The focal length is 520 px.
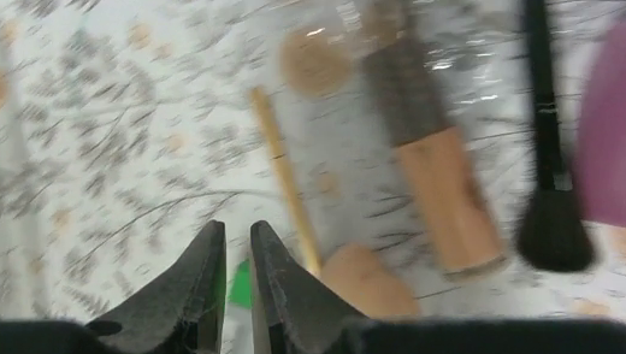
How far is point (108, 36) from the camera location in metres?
0.303

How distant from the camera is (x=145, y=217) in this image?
1.023 ft

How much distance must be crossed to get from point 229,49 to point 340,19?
0.208 ft

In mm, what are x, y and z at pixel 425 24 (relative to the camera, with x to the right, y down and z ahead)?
(55, -77, 271)

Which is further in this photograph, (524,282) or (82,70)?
(82,70)

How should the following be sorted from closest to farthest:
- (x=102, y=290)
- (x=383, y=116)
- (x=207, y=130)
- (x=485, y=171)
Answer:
(x=383, y=116) → (x=485, y=171) → (x=207, y=130) → (x=102, y=290)

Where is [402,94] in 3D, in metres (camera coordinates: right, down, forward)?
(0.041, -0.039, 0.251)

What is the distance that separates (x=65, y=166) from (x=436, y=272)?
233mm

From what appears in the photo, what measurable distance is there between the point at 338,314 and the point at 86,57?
0.284 m

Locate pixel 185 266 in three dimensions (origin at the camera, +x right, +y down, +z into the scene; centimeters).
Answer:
(-2.6, 1.8, 10.2)

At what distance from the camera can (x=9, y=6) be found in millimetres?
312

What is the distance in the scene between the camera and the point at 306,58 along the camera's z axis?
0.930 ft

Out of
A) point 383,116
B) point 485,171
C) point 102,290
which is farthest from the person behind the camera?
point 102,290

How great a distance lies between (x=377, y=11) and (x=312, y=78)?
0.156 ft

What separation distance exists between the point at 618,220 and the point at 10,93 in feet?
1.122

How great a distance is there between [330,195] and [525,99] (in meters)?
0.107

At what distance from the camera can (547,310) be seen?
0.277m

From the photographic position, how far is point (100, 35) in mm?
304

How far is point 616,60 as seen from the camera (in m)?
0.235

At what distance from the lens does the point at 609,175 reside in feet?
0.754

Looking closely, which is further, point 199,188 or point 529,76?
point 199,188

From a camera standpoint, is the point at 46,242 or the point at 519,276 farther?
the point at 46,242

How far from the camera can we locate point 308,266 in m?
0.294
